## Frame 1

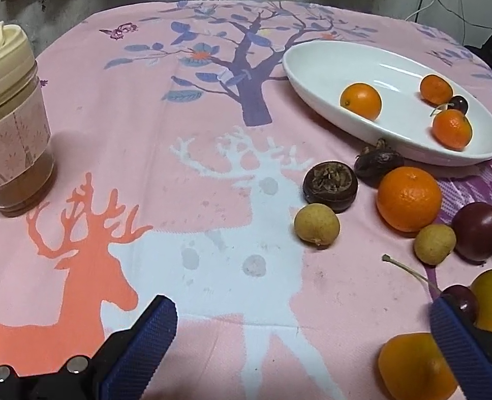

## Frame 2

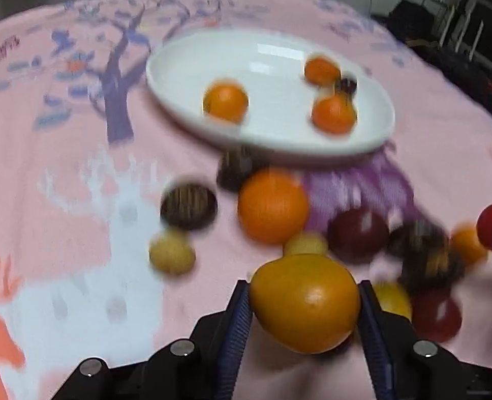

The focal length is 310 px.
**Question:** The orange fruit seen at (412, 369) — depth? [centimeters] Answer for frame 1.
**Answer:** 10.3

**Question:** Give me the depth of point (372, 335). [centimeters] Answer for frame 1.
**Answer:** 14.2

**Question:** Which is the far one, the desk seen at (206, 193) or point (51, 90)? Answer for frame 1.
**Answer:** point (51, 90)

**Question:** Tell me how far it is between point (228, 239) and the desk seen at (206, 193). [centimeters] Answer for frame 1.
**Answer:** 4.0

